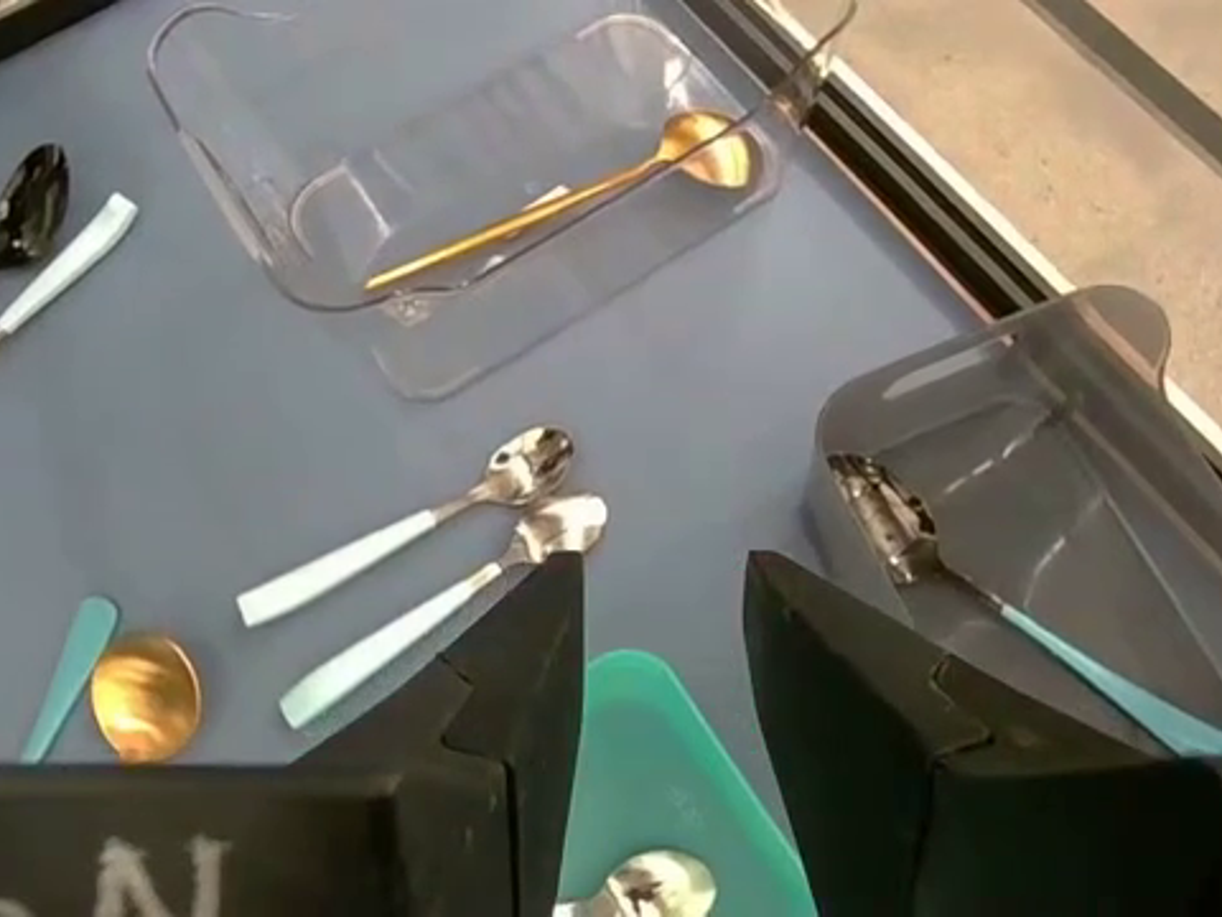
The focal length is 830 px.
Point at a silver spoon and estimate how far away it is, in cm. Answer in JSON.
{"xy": [525, 472], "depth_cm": 36.2}
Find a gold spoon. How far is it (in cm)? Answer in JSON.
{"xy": [146, 686], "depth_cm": 32.6}
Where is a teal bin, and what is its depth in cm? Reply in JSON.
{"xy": [663, 790], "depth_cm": 32.3}
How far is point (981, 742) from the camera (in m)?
0.061
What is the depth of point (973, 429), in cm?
36.0
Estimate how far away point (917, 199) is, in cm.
39.7
